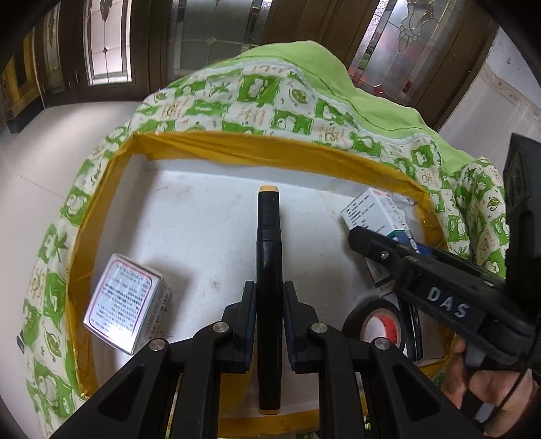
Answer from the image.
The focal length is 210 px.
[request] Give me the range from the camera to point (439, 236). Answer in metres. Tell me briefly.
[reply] Point (439, 236) sits 0.162 m from the camera.
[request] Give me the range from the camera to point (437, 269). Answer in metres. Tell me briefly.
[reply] Point (437, 269) sits 0.067 m from the camera.
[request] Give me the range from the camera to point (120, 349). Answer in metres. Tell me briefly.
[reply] Point (120, 349) sits 0.073 m from the camera.
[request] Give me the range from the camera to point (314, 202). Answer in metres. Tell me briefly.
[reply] Point (314, 202) sits 0.185 m from the camera.
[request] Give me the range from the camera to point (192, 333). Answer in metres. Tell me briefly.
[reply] Point (192, 333) sits 0.115 m from the camera.
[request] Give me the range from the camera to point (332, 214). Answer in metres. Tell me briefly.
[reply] Point (332, 214) sits 0.184 m from the camera.
